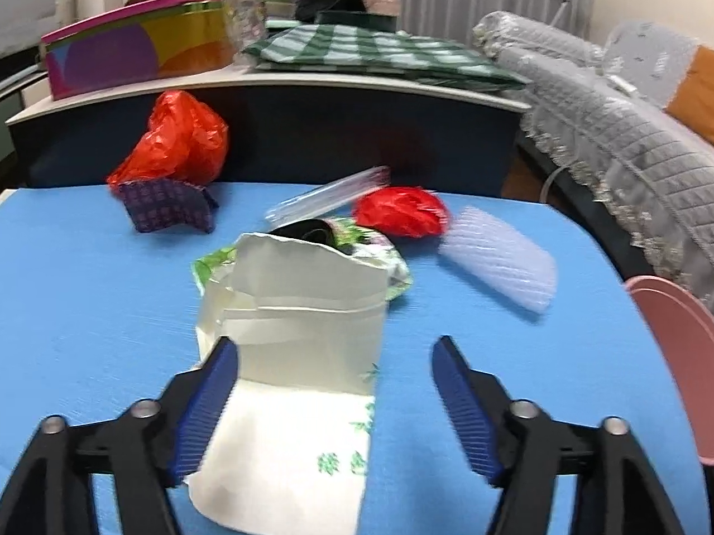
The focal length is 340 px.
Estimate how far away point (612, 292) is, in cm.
22.2
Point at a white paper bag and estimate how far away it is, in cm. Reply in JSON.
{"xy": [281, 471], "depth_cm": 12.8}
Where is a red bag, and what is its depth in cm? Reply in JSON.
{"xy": [393, 210], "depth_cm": 22.9}
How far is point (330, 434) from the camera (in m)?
0.144
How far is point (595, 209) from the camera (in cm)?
72.8
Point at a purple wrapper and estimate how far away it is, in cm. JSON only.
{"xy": [157, 205], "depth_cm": 24.4}
